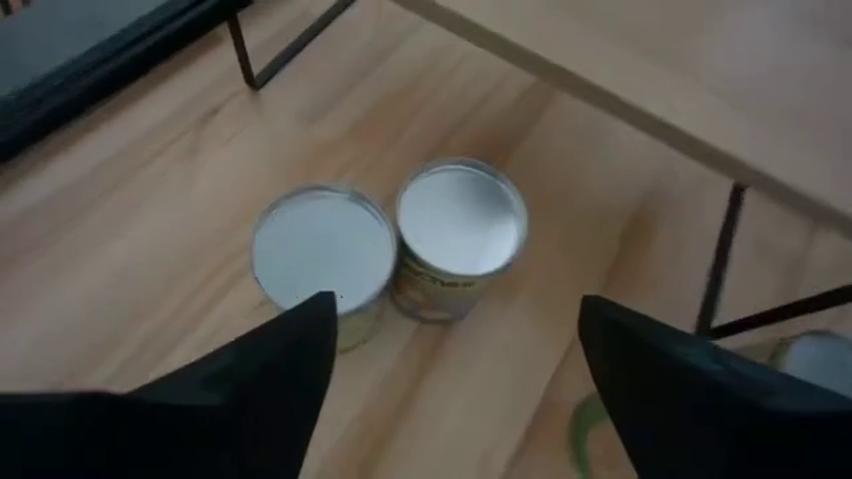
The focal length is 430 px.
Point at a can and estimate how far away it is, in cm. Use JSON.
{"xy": [459, 201], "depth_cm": 22.7}
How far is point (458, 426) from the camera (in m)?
0.267
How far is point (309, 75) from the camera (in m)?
0.368
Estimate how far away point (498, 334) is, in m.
0.295
